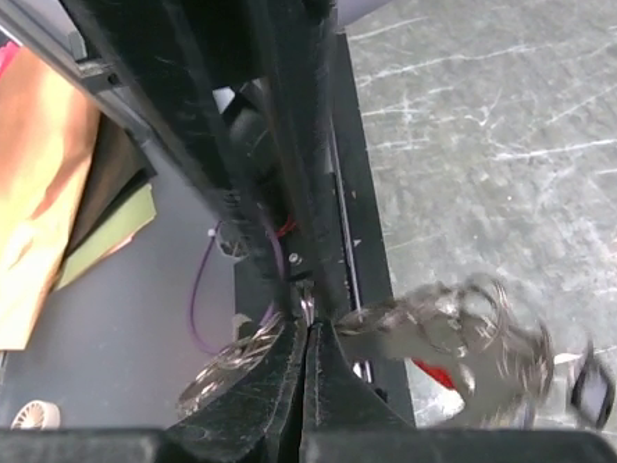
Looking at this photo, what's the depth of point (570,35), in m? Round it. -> 0.52 meters
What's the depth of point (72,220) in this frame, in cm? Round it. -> 80 centimeters
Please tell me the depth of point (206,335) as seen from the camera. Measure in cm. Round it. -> 56 centimeters
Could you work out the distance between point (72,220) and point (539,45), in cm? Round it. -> 64 centimeters
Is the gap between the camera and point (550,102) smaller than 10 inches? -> no
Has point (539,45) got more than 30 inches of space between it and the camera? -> no
